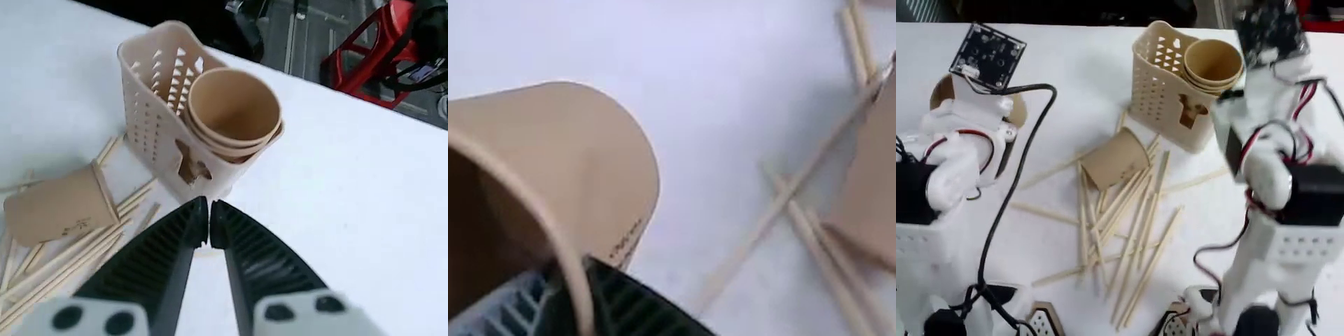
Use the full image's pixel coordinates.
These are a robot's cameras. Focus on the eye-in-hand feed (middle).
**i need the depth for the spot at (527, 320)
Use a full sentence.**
Along the camera's viewing axis, the spot at (527, 320) is 12.3 cm out.

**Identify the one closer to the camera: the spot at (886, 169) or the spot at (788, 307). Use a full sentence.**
Measured from the camera, the closer of the spot at (886, 169) and the spot at (788, 307) is the spot at (886, 169).

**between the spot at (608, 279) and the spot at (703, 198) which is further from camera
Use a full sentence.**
Seen from the camera, of the spot at (608, 279) and the spot at (703, 198) the further one is the spot at (703, 198).

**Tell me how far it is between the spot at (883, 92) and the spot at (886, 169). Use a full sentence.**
The spot at (883, 92) and the spot at (886, 169) are 3.7 cm apart.

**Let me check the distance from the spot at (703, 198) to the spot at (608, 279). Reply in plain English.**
Straight-line distance, the spot at (703, 198) to the spot at (608, 279): 21.4 cm.

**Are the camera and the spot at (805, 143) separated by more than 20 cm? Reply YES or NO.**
YES

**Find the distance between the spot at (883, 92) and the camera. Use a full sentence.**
In this image, the depth of the spot at (883, 92) is roughly 30.1 cm.

